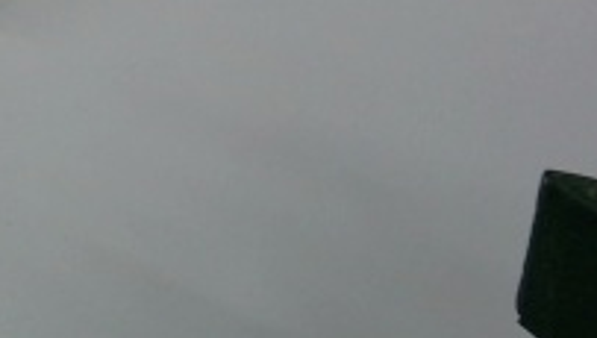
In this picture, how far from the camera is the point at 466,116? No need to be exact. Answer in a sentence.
It's roughly 245mm from the lens.
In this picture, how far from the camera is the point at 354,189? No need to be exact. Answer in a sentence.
It's roughly 218mm from the lens.
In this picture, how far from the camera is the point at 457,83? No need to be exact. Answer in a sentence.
It's roughly 255mm from the lens.
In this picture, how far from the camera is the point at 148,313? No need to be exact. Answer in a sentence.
It's roughly 181mm from the lens.
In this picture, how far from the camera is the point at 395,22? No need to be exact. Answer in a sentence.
It's roughly 277mm from the lens.
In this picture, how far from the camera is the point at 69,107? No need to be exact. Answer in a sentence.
It's roughly 229mm from the lens.
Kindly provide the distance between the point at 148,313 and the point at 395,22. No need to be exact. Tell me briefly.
Roughly 163mm in a straight line.
